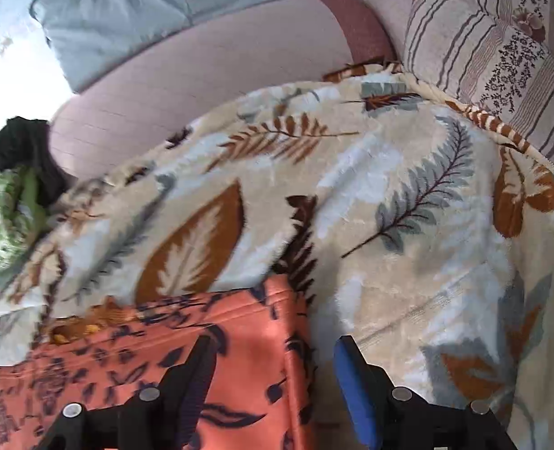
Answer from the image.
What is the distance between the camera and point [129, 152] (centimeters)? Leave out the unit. 45.5
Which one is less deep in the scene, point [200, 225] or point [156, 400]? point [156, 400]
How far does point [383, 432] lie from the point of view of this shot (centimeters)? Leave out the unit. 5.7
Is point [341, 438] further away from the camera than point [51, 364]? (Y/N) N
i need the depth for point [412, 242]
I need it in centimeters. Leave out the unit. 21.1
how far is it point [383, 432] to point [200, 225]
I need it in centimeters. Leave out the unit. 27.9
